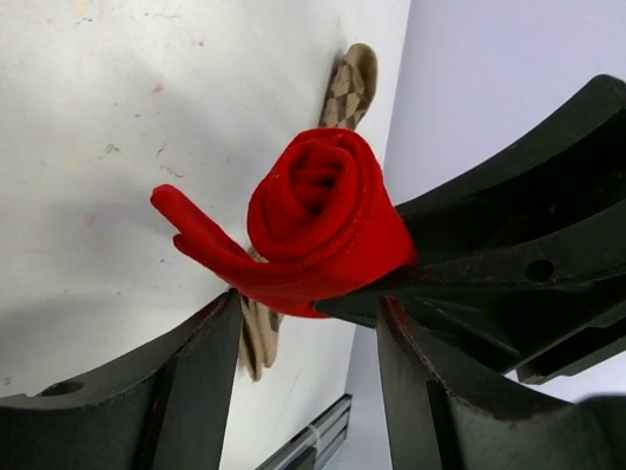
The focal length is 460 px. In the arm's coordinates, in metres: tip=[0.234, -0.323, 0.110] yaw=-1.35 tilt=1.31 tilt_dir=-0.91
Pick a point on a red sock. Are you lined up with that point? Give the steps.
Red sock: at (329, 233)
Spot straight below the gripper: (65, 259)
Offset right in the image: about -0.017 m, after correcting for the viewing angle (in raw pixels, the point is right of the landing spot)
Offset up in the image: about 0.034 m
Image right, in the arm's axes = (cos(yaw), sin(yaw)) = (cos(-1.35), sin(-1.35)) = (0.219, -0.976)
Image up, in the arm's axes = (-sin(yaw), cos(yaw)) = (0.976, 0.219)
Move = offset right * image right + offset up * image up = -0.017 * (0.219, -0.976) + 0.034 * (0.976, 0.219) = (0.029, 0.024) m
Target = tip + move = (0.234, -0.323) + (0.029, 0.024) = (0.263, -0.299) m
Length of the move = sqrt(0.029^2 + 0.024^2) = 0.038 m
Lined up (within 0.02 m)? 0.038 >= 0.02, so no
